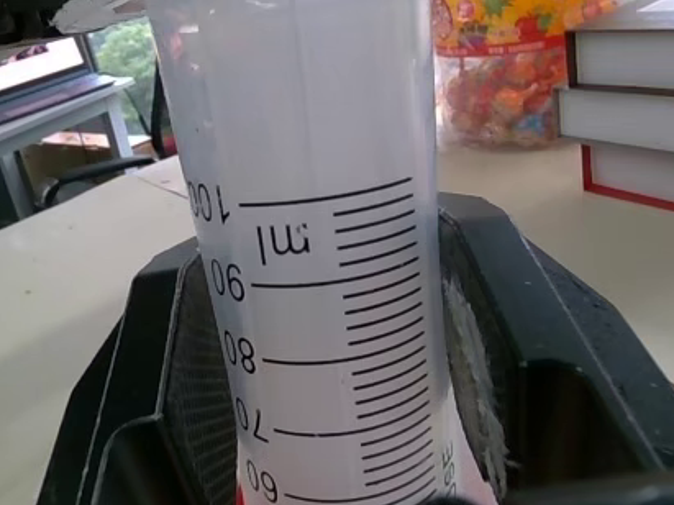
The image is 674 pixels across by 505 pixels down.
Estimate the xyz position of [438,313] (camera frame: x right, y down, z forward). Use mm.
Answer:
(13, 8, 89)

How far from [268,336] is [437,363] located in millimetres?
24

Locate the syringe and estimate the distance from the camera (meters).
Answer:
(312,233), 0.076 meters

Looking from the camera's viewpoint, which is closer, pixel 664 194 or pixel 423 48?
pixel 423 48

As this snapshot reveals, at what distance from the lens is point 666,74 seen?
33.9 centimetres

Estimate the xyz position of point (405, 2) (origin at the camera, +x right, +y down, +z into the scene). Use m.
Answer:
(0.008, -0.029, 0.074)

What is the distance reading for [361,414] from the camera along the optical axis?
0.283 ft

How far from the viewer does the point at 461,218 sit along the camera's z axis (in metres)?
0.084

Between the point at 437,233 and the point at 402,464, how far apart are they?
32 millimetres

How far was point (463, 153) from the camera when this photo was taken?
1.647 ft

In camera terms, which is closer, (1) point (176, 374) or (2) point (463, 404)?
(1) point (176, 374)

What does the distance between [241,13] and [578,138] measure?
0.365 meters

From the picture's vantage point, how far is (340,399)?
0.085m

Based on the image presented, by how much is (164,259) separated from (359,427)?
0.034 m

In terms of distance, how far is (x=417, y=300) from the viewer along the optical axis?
85 millimetres

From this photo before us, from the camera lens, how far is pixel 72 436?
61mm

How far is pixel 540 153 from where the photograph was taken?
1.564ft

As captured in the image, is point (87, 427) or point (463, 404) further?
point (463, 404)
